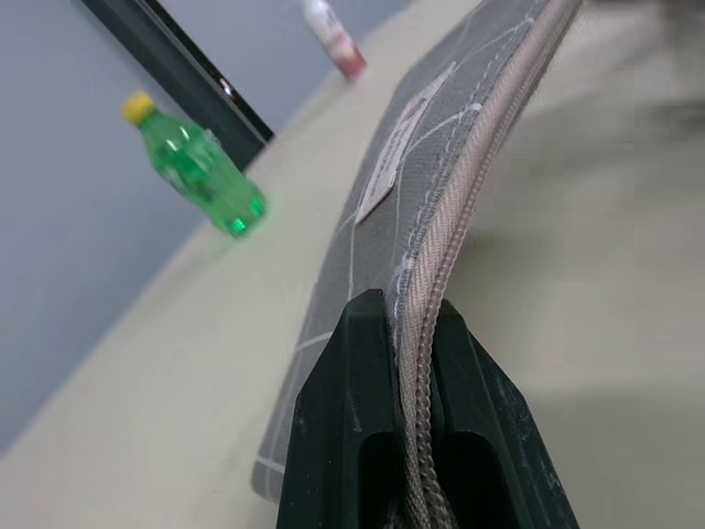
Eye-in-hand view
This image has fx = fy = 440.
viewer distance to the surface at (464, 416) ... 5.9 centimeters.
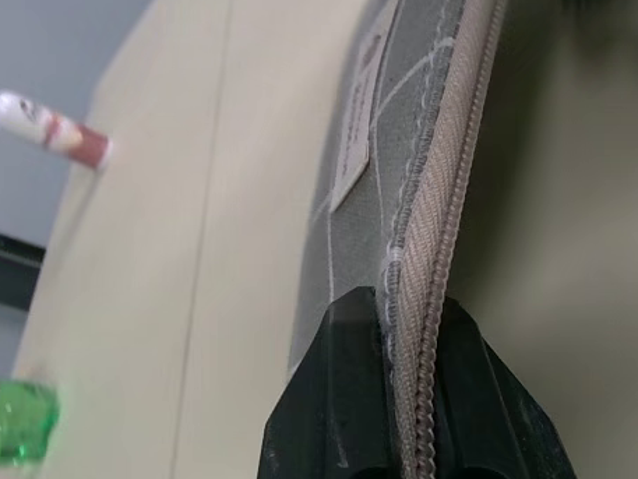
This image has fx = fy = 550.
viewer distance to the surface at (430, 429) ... 6.3 centimeters.
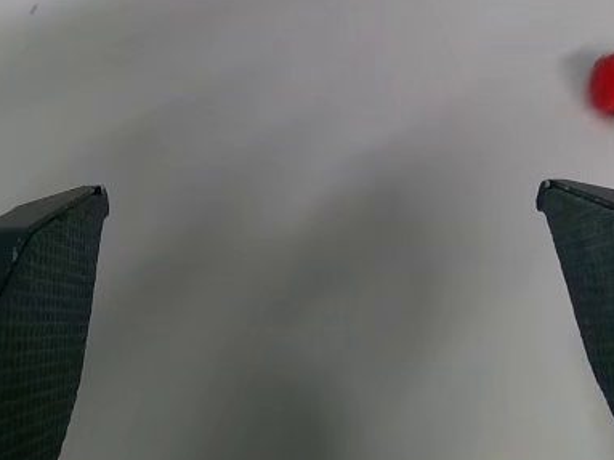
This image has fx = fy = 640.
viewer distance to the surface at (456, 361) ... 12.0 centimeters.
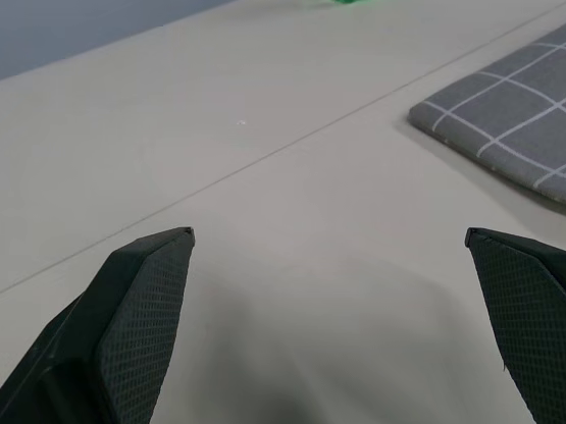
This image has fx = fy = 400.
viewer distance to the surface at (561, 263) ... 7.2 centimeters.
